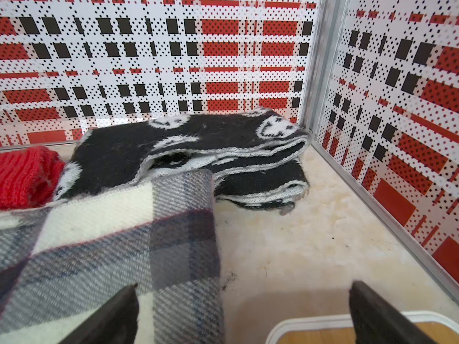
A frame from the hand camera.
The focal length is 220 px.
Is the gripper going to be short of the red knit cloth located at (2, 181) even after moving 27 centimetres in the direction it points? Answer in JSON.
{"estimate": false}

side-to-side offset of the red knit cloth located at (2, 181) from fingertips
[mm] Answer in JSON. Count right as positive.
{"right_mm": -275}

